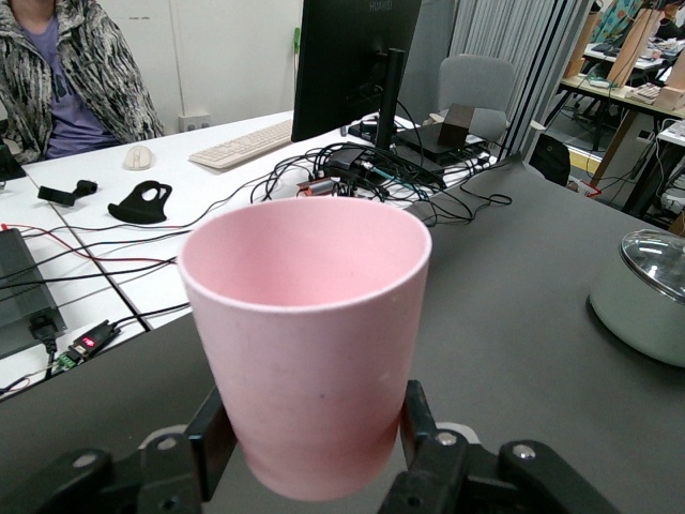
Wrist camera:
Q1. the depth at the spot at pixel (93, 494)? Use mm. Tell me briefly.
A1. 101 mm, roughly.

Q2. the depth at the spot at pixel (622, 280)? Use mm. Tell me briefly.
A2. 719 mm, roughly.

Q3. the depth at the spot at pixel (328, 484)? Use mm. Tell me briefly.
A3. 125 mm, roughly.

Q4. the depth at the spot at pixel (77, 69)? Use mm. Tell me briefly.
A4. 1336 mm, roughly.

Q5. the depth at the spot at pixel (510, 374)? Use mm. Tell me briefly.
A5. 663 mm, roughly.

Q6. the depth at the spot at pixel (228, 275)? Use mm. Tell me briefly.
A6. 137 mm, roughly.

Q7. I'd like to know the distance between the spot at pixel (77, 69) and the spot at pixel (622, 280). Use mm. Tell me briefly.
A7. Roughly 1628 mm.

